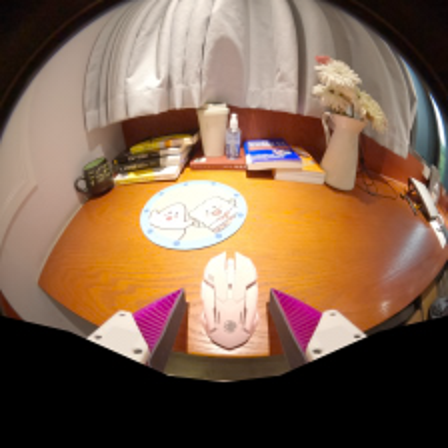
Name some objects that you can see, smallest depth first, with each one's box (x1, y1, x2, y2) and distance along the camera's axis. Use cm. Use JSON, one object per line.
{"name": "pink computer mouse", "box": [202, 252, 258, 350], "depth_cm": 18.4}
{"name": "white flower", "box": [312, 84, 352, 114], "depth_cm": 26.7}
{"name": "round white mouse pad", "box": [140, 180, 248, 250], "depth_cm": 33.4}
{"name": "black mug", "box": [74, 158, 114, 196], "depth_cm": 37.7}
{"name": "white flower vase", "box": [320, 112, 366, 190], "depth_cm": 38.0}
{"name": "white cup", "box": [198, 104, 230, 158], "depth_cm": 41.2}
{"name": "book", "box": [274, 146, 326, 184], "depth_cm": 41.6}
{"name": "clear spray bottle", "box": [226, 114, 240, 158], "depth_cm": 42.9}
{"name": "book", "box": [114, 156, 188, 184], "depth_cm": 43.0}
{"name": "book", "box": [130, 132, 198, 154], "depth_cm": 44.1}
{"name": "book", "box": [112, 154, 182, 172], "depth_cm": 44.4}
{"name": "book", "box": [244, 138, 302, 170], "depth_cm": 45.1}
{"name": "book", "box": [114, 146, 190, 164], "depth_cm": 45.2}
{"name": "book", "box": [190, 150, 246, 170], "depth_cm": 47.5}

